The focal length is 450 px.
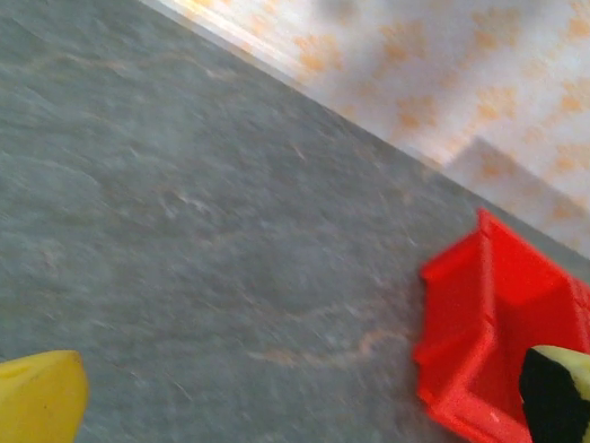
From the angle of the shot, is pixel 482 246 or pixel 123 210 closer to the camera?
pixel 123 210

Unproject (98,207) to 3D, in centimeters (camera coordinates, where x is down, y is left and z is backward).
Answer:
(-0.9, 12.8, -28.9)

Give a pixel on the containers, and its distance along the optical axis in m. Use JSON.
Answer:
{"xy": [503, 319], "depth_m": 0.446}

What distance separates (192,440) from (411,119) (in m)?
0.439

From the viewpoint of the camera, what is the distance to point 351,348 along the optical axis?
1.094ft

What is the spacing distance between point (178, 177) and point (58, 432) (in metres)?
0.263

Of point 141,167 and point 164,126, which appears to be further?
point 164,126

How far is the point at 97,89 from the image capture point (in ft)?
1.127

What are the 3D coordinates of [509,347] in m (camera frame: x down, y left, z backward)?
(0.119, -0.204, -0.422)

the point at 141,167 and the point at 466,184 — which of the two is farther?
the point at 466,184

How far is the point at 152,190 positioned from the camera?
1.045ft

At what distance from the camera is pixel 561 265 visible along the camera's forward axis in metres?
0.608

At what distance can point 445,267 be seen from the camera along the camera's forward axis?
1.304 feet

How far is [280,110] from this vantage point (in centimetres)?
45.9

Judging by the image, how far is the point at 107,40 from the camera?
0.382 m

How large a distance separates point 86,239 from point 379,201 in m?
0.287

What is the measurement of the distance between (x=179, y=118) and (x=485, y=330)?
288 mm

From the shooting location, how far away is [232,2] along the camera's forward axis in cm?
45.9
